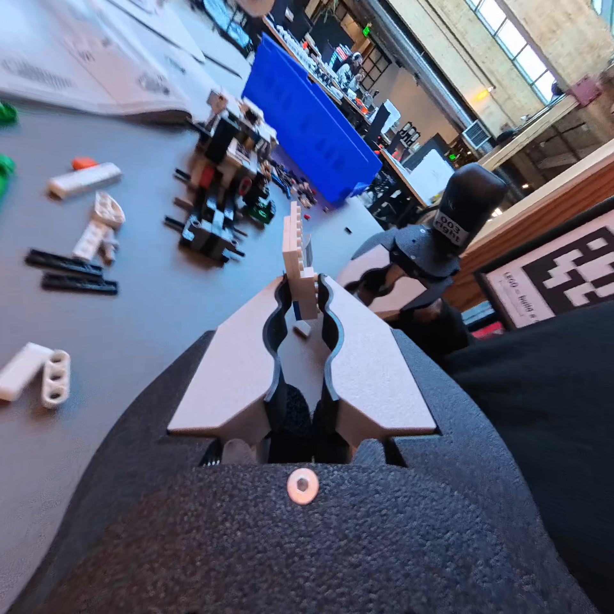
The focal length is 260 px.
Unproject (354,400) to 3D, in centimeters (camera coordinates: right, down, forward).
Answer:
(1.3, 2.6, 7.0)

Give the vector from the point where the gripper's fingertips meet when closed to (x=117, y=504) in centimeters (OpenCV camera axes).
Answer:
(-3.7, 5.3, -10.2)

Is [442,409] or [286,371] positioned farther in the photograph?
[286,371]

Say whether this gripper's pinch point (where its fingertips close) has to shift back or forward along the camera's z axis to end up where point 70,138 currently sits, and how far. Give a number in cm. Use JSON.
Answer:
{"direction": "forward", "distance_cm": 3.7}

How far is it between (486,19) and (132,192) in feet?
25.695

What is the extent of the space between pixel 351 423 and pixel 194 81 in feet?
1.706

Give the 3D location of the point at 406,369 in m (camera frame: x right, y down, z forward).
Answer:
(0.031, 0.019, 0.080)

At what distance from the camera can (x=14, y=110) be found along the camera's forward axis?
164 millimetres

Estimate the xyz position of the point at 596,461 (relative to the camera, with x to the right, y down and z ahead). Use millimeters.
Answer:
(195, 104, 173)

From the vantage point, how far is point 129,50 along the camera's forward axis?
0.275m

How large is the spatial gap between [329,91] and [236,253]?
12.523 ft

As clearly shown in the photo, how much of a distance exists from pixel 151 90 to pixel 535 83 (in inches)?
288.76

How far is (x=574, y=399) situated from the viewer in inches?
8.32

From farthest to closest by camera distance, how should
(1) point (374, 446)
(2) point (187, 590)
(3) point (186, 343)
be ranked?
(3) point (186, 343)
(1) point (374, 446)
(2) point (187, 590)

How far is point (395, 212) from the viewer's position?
338.8cm

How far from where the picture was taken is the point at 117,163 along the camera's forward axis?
20.8 cm

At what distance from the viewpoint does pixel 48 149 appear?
0.174m

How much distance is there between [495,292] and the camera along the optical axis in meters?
0.639

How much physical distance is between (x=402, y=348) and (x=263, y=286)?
0.589 feet

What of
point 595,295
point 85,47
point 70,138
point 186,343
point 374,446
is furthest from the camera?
point 595,295

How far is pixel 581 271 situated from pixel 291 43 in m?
3.540

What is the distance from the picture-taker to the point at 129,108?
0.786ft

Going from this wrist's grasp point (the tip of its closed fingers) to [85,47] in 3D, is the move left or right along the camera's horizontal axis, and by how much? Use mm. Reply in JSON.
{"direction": "left", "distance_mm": 205}

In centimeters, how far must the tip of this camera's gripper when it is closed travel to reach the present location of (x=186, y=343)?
8.7

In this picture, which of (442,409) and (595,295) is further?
(595,295)

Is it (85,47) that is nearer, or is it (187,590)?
(187,590)

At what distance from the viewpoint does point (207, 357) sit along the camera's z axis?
8.4 centimetres
